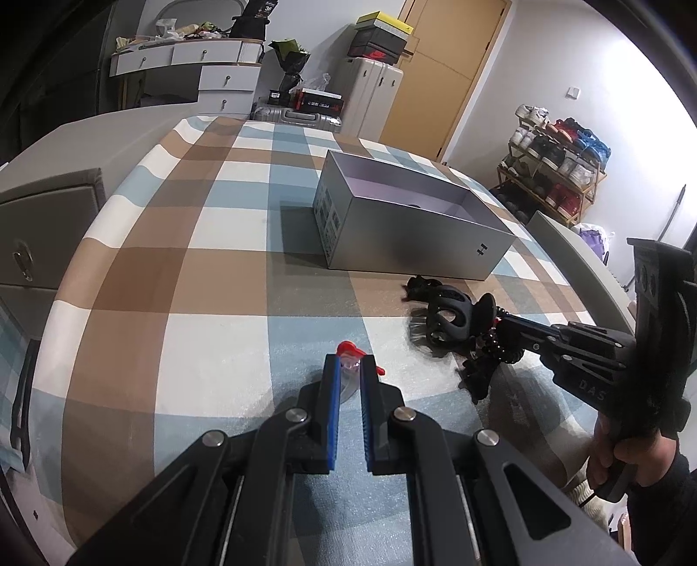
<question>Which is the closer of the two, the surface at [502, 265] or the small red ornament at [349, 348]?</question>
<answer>The small red ornament at [349, 348]</answer>
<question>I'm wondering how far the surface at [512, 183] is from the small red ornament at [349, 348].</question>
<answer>199.4 centimetres</answer>
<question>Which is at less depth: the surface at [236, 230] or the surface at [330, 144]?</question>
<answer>The surface at [236, 230]</answer>
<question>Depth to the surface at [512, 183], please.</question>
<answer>152.4 centimetres</answer>
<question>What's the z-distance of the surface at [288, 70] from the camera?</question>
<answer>124.3 centimetres</answer>
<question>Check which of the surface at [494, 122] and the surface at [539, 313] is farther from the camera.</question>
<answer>The surface at [494, 122]</answer>
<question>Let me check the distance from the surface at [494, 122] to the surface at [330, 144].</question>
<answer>213.7 centimetres</answer>
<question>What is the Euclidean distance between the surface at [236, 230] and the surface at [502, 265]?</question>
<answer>32.3 centimetres</answer>
